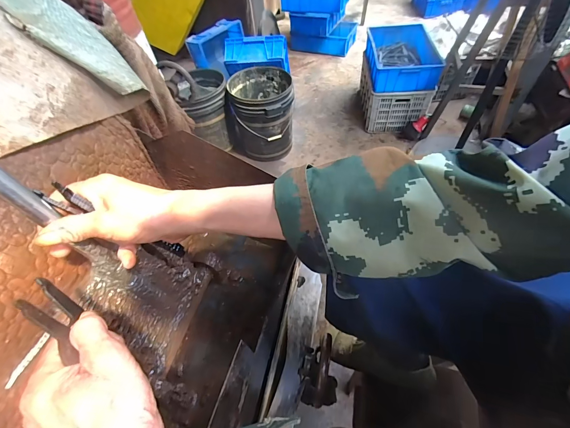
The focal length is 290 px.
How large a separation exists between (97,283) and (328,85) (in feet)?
8.010

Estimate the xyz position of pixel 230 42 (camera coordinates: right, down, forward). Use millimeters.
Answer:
(-336, -1051, 1781)

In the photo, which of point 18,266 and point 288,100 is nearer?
point 18,266

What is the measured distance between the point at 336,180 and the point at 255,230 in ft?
0.299

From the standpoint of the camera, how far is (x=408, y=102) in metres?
1.760

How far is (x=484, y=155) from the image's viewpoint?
0.700 ft

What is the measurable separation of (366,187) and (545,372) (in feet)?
0.790

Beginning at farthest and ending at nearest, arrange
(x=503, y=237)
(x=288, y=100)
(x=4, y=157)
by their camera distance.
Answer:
(x=288, y=100) → (x=4, y=157) → (x=503, y=237)

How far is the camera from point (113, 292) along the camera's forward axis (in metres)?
0.368

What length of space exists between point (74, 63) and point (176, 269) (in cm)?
31.5

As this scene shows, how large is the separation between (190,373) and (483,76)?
231.5cm

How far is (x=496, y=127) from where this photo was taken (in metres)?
1.712

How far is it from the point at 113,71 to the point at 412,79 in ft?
5.450

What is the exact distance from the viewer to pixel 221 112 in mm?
1695

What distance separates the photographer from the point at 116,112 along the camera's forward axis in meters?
0.436

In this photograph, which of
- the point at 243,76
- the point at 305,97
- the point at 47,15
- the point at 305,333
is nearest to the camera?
the point at 47,15

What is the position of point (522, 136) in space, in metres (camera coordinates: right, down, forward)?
(1.491, -0.486, 1.823)

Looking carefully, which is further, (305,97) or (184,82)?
(305,97)

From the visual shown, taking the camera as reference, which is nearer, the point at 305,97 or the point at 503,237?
the point at 503,237

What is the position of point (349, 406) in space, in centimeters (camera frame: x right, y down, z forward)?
(22.7, 67.8, 102.3)

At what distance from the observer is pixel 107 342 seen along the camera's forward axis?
21.1 cm

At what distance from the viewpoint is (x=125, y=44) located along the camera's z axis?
0.459 metres

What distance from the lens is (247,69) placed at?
172.2 centimetres
